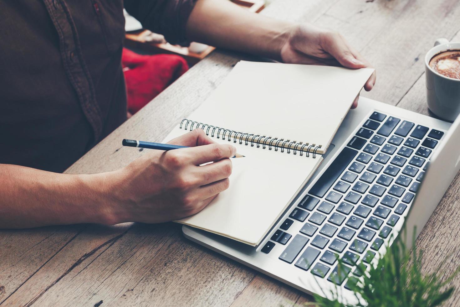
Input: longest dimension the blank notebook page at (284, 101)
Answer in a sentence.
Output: Measured along its longest side, the blank notebook page at (284, 101) is about 252 mm.
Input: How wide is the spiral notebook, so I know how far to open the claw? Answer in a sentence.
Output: From the image, the width of the spiral notebook is estimated at 179 mm.
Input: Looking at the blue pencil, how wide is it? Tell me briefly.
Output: Edge to edge, the blue pencil spans 7 mm.
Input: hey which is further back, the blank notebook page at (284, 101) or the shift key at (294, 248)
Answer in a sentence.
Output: Of the blank notebook page at (284, 101) and the shift key at (294, 248), the one sitting further away is the blank notebook page.
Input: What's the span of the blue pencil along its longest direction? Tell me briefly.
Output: Along its longest axis, the blue pencil measures 153 mm.
